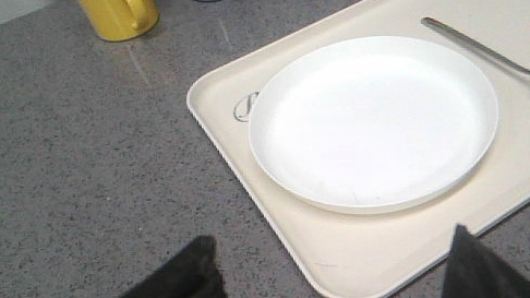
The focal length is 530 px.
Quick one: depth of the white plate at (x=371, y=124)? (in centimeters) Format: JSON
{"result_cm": 40.8}
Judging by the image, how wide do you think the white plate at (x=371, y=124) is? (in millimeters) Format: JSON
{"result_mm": 179}
